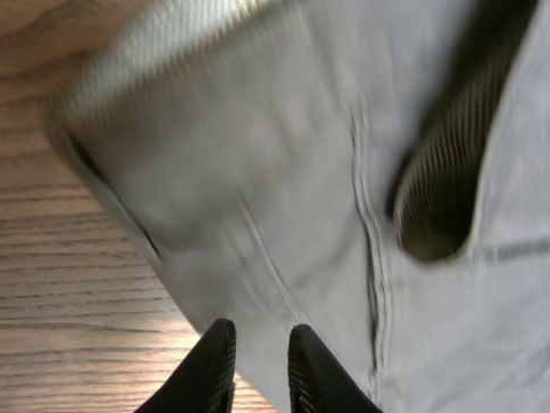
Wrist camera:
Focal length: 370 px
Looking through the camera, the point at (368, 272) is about 175 millimetres away.
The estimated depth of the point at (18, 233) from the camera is 127 millimetres.
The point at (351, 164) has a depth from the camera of 155 millimetres.
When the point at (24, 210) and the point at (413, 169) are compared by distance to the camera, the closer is the point at (24, 210).
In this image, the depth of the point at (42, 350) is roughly 143 millimetres.
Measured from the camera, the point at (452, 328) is 203 millimetres away.
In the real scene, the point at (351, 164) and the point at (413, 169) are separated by 29 millimetres, point to point.
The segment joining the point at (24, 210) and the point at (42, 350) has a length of 59 millimetres.
